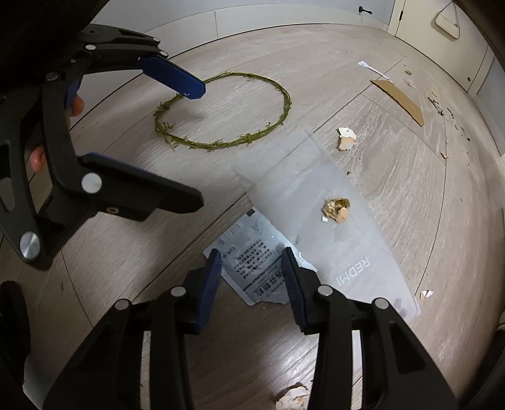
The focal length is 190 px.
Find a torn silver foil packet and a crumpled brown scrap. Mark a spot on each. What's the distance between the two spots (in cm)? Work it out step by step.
Torn silver foil packet: pixel (252, 258), depth ≈ 12.2 cm
Crumpled brown scrap: pixel (336, 209), depth ≈ 13.3 cm
Gap in the image plane ≈ 7.0 cm
Depth gap = 13.3 − 12.2 = 1.1 cm
Distance = √(gap in the image plane² + depth gap²) = √(7.0² + 1.1²) = 7.1 cm
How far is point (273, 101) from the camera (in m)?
0.190
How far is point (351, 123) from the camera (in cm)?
17.6
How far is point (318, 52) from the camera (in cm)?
26.7
